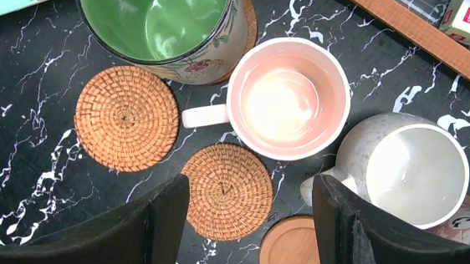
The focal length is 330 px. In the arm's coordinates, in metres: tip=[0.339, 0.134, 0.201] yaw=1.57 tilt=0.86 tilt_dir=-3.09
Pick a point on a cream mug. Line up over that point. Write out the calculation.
Cream mug: at (287, 106)
Spot straight below the gripper: (266, 155)
Offset right in the picture ≈ 0.020 m
Offset up in the picture ≈ 0.049 m
Picture right, in the arm's axes = (cos(yaw), sin(yaw)) = (cos(1.57), sin(1.57)) = (0.001, 1.000)
Picture up, in the arm's axes = (-sin(yaw), cos(yaw)) = (-1.000, 0.001)
Move = offset right × picture right + offset up × picture up = 0.020 × (0.001, 1.000) + 0.049 × (-1.000, 0.001) = (-0.049, 0.020) m
Target = tip + move = (0.339, 0.134) + (-0.049, 0.020) = (0.290, 0.154) m
Length of the move = √((-0.049)² + 0.020²) = 0.053 m
Lined up before the move (within 0.02 m)? 0.053 ≥ 0.02, so no
